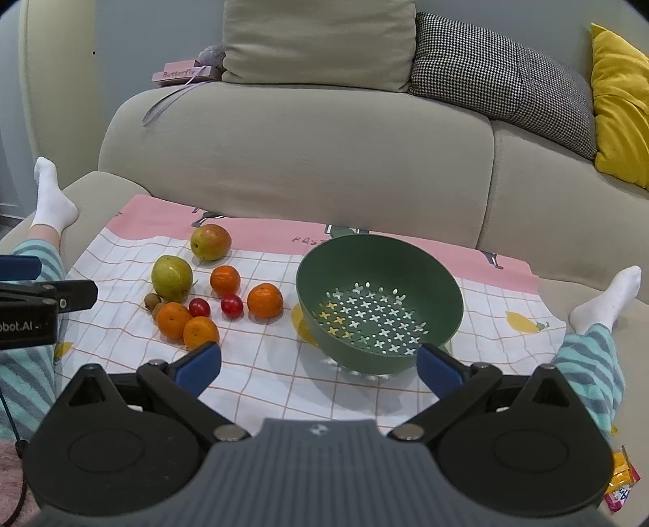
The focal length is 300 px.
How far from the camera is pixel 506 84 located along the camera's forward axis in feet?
1.480

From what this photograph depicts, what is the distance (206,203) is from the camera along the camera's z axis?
0.635 metres

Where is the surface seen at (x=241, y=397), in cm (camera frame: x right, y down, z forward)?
(-8.7, 13.6, 30.7)

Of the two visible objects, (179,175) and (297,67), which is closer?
(297,67)

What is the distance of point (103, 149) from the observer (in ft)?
2.091

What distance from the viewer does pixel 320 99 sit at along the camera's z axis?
0.542m

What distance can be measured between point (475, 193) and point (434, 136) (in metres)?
0.141

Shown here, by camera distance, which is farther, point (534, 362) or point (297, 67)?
point (297, 67)

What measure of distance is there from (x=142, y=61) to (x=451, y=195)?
3.151 ft

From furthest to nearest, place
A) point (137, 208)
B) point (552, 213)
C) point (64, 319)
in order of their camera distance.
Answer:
point (137, 208)
point (552, 213)
point (64, 319)

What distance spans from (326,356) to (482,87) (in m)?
0.595

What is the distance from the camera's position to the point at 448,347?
380 mm

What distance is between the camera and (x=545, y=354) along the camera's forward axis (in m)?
0.346

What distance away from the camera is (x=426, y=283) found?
0.406 metres

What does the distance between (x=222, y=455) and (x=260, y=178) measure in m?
0.603

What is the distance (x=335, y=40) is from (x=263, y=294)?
522mm

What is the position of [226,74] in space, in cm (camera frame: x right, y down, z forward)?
(-22.5, -47.6, 58.7)

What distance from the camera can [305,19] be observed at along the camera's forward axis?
46.4 centimetres

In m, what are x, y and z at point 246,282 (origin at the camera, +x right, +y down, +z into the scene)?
(-0.113, 0.013, 0.452)

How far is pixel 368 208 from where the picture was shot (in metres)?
0.584

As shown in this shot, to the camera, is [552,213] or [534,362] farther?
[552,213]

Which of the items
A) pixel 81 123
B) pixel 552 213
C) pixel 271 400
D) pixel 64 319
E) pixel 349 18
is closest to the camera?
pixel 271 400

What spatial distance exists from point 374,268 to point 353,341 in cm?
11.6
